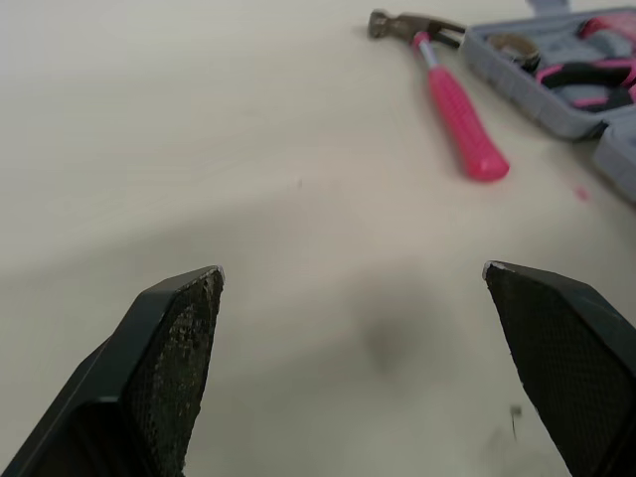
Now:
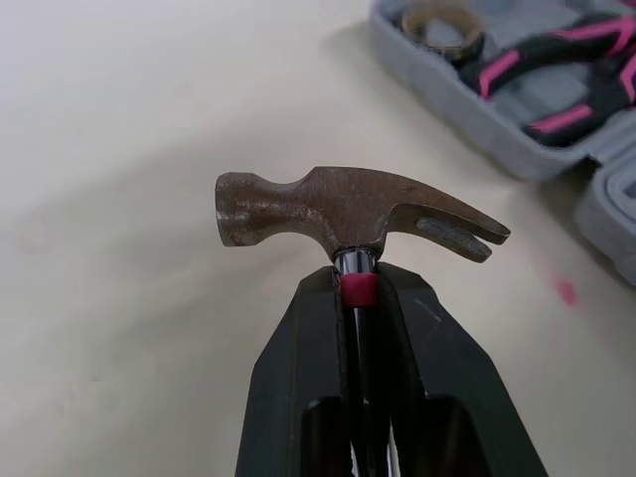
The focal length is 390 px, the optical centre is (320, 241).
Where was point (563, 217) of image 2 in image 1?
[584, 158]
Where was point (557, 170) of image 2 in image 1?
[583, 129]
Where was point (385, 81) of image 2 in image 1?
[470, 73]
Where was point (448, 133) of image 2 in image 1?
[511, 106]
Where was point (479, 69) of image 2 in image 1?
[536, 71]
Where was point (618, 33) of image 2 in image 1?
[630, 67]
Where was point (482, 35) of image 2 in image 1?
[539, 55]
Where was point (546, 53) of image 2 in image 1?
[580, 70]
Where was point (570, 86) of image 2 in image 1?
[595, 91]
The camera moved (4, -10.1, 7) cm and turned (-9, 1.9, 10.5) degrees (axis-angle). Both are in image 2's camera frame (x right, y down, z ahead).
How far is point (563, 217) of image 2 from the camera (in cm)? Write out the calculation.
In image 1: (584, 158)
Lens distortion: small
Without the rotation = (584, 158) rotated by (9, -1.9, -10.5) degrees = (554, 46)
Parallax in y = 46 - 217 = -171 px
Pixels from centre = 46 - 241 = -195 px
Depth = (focal length × move down - pixels from centre × move ahead) / parallax = (390 × (-10.1) - (-195) × 7) / (-171) = (-3939 - (-1365)) / (-171) = -2574 / (-171) = 15.1 cm
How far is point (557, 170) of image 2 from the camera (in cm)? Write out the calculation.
In image 1: (583, 129)
Lens distortion: small
Without the rotation = (583, 129) rotated by (9, -1.9, -10.5) degrees = (551, 14)
Parallax in y = 14 - 170 = -156 px
Pixels from centre = 14 - 241 = -227 px
Depth = (focal length × move down - pixels from centre × move ahead) / parallax = (390 × (-10.1) - (-227) × 7) / (-156) = (-3939 - (-1589)) / (-156) = -2350 / (-156) = 15.1 cm
